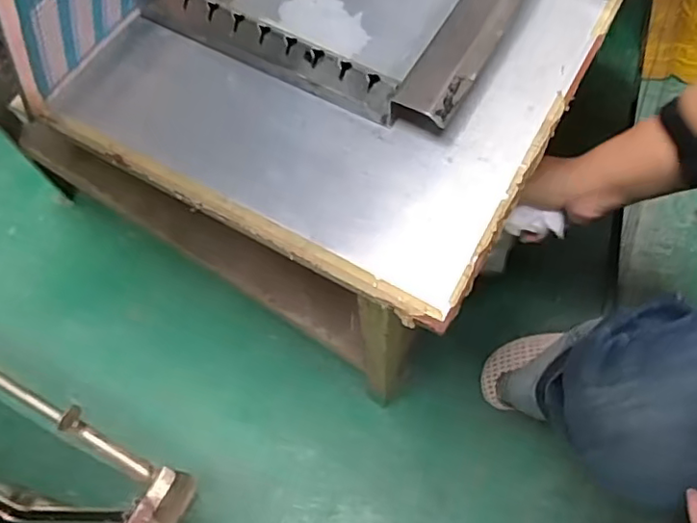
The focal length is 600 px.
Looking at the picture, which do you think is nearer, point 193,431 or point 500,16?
point 500,16

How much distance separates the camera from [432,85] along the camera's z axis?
0.352 meters

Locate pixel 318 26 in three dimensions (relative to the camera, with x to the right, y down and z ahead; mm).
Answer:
(-19, -166, 420)

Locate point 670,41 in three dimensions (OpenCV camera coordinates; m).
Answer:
(0.550, -0.374, 0.943)

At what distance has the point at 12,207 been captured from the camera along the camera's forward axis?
3.122 feet

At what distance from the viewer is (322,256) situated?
0.345 m

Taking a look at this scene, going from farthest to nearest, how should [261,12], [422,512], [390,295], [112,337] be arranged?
[112,337], [422,512], [261,12], [390,295]

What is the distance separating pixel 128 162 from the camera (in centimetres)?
37.9

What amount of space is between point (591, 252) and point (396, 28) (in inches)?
20.19

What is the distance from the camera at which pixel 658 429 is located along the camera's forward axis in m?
0.341

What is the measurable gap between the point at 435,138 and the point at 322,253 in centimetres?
10.5

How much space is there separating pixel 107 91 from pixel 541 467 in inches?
25.25

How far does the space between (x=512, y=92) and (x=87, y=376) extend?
0.678 m

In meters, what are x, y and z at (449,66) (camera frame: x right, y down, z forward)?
(0.063, -0.120, 0.357)

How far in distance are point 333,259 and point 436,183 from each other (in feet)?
0.262

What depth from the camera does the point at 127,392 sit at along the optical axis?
2.652 feet

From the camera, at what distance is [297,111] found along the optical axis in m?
0.391

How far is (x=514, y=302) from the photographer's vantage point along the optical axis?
0.810 m

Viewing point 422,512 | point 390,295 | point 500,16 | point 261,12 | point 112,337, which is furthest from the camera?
point 112,337

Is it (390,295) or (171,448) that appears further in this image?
(171,448)

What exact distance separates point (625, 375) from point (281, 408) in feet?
1.686

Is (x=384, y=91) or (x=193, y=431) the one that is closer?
(x=384, y=91)

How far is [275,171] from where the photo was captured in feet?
1.218
